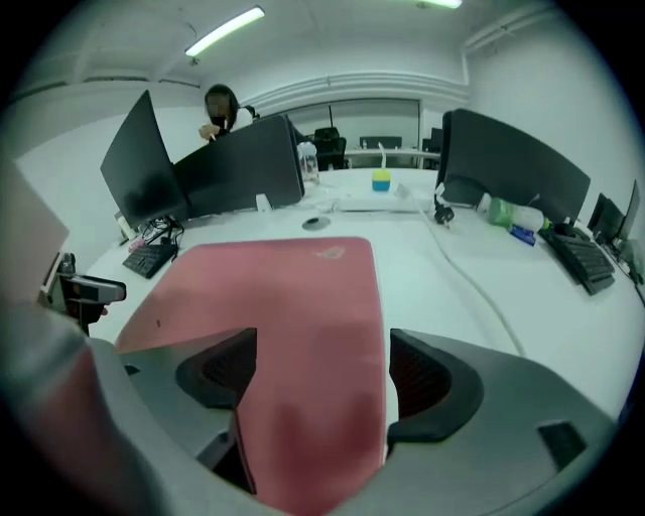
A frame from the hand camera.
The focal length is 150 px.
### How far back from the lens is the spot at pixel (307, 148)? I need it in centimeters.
54.0 cm from the camera.

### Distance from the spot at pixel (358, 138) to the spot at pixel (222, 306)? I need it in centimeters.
~353.5 cm

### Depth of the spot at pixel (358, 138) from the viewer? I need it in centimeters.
259.5 cm.

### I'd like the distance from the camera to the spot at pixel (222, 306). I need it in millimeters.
It's roughly 191 mm from the lens.

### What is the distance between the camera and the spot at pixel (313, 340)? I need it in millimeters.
Roughly 144 mm.

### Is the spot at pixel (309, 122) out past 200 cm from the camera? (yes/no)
yes

